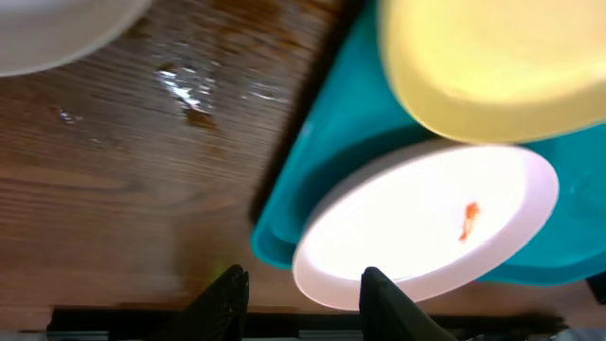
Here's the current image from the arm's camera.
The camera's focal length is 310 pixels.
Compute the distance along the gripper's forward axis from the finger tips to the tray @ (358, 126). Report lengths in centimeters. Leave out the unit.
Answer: 9.1
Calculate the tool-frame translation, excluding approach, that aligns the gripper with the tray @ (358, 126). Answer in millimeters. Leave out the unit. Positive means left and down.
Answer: [-30, -20]
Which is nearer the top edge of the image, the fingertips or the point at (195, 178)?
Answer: the point at (195, 178)
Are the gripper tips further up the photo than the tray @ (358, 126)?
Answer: no
